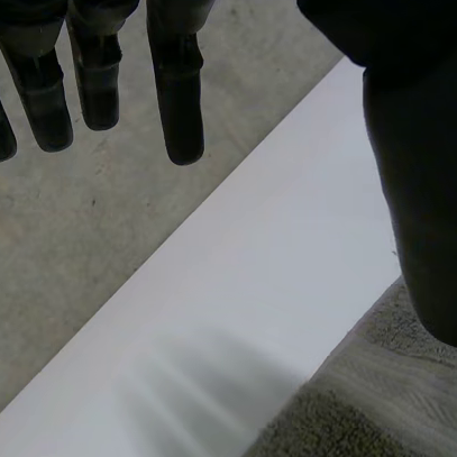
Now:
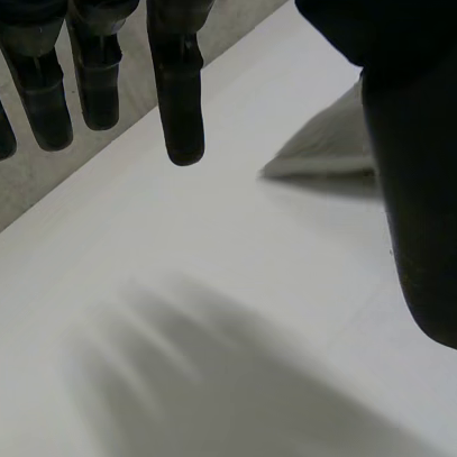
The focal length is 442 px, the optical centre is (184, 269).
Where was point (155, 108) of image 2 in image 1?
[259, 146]
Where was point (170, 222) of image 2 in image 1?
[350, 286]
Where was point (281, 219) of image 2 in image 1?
out of view
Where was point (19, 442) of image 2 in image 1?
out of view
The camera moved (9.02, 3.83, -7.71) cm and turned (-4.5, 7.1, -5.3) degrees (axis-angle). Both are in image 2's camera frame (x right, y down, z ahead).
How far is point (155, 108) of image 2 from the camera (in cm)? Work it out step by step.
Same point in image 1: (259, 146)
Lens distortion: small
With the camera's turn undone = (259, 146) rotated by (4.5, -7.1, 5.3) degrees = (217, 115)
Parallax in x = 217 - 155 = 62 px
Pixels from centre = 217 - 184 = 33 px
Depth = (focal length * move right - pixels from centre * move ahead) / parallax = (442 * 9.02 - 33 * (-7.71)) / 62 = (3986.84 - (-254.43)) / 62 = 4241.27 / 62 = 68.4 cm
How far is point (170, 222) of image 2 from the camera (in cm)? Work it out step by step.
Same point in image 1: (350, 286)
Lens distortion: small
With the camera's turn undone = (350, 286) rotated by (4.5, -7.1, 5.3) degrees = (289, 263)
Parallax in x = 289 - 170 = 119 px
Pixels from centre = 289 - 184 = 105 px
Depth = (focal length * move right - pixels from centre * move ahead) / parallax = (442 * 9.02 - 105 * (-7.71)) / 119 = (3986.84 - (-809.55)) / 119 = 4796.39 / 119 = 40.3 cm
